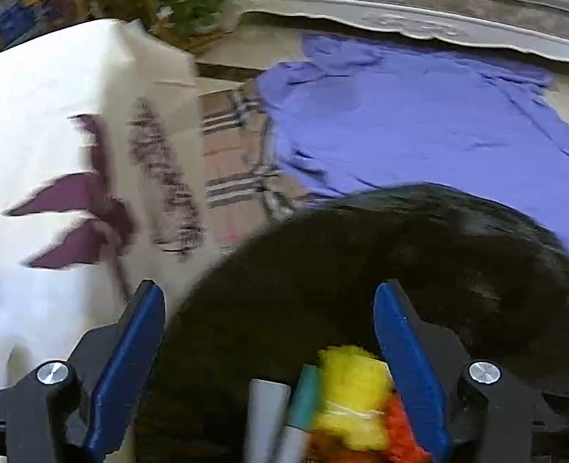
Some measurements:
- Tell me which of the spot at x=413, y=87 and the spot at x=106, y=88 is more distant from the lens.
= spot at x=413, y=87
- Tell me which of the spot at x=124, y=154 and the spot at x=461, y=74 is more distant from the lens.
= spot at x=461, y=74
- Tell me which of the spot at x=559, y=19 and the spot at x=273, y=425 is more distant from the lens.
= spot at x=559, y=19
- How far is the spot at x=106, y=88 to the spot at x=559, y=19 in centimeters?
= 149.6
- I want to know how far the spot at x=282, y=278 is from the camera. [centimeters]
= 27.5
